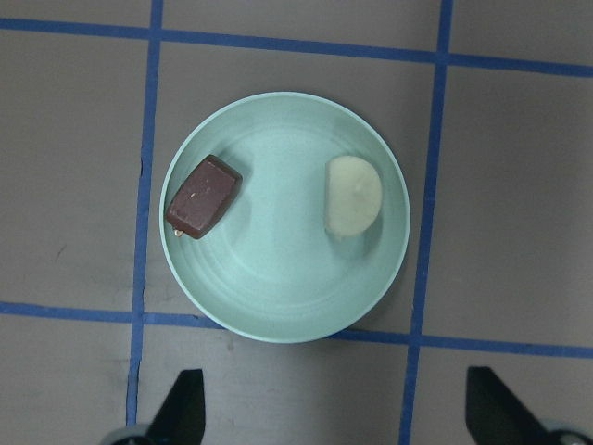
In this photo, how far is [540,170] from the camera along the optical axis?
1.195 feet

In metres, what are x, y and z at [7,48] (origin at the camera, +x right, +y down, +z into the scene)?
(-0.247, -0.146, 0.359)

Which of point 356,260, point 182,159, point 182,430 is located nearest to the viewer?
point 182,430

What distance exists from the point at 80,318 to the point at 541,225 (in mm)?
407

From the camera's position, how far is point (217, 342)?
14.75 inches

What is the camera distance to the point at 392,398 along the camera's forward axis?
377 mm

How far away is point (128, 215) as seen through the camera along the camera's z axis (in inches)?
14.49

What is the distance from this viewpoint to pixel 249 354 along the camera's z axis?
37.5cm

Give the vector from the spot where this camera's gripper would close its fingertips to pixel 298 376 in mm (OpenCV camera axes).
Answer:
(-13, 78, 216)

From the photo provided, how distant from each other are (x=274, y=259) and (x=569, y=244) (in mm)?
254

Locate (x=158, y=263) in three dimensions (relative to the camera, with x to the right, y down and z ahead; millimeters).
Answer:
(-122, 36, 371)

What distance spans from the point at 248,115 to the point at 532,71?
240 millimetres

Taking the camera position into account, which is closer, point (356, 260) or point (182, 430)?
point (182, 430)

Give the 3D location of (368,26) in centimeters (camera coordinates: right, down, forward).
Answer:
(5.6, -16.3, 35.7)

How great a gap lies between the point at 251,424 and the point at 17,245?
0.26 metres

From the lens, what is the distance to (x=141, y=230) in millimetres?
369

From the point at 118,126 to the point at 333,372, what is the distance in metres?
0.28

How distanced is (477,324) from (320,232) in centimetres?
16.0

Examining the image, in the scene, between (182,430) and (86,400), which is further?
(86,400)

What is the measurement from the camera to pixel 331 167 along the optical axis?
0.33 meters

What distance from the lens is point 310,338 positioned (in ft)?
1.15

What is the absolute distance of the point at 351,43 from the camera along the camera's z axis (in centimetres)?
35.8

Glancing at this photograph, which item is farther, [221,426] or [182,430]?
[221,426]

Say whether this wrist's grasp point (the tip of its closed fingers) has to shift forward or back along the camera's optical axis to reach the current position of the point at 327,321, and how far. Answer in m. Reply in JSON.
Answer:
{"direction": "forward", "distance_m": 0.195}

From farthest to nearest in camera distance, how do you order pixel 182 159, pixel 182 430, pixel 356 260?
pixel 356 260, pixel 182 159, pixel 182 430

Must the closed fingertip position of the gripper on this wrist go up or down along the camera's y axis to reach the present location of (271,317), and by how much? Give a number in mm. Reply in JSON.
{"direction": "down", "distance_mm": 23}

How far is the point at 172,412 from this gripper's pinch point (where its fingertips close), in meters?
0.06
